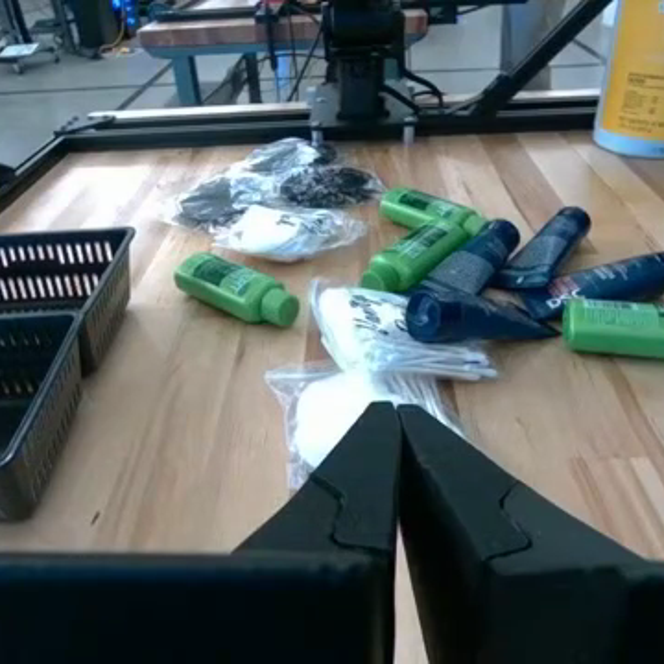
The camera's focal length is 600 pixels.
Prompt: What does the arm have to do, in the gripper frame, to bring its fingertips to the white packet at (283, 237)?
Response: left: 2.2 in, down: 1.3 in and forward: 14.9 in

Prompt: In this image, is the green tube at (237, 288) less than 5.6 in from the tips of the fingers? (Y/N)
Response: N

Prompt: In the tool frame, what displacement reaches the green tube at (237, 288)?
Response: left: 3.2 in, down: 2.1 in and forward: 11.8 in

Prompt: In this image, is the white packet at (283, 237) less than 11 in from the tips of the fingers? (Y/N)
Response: N

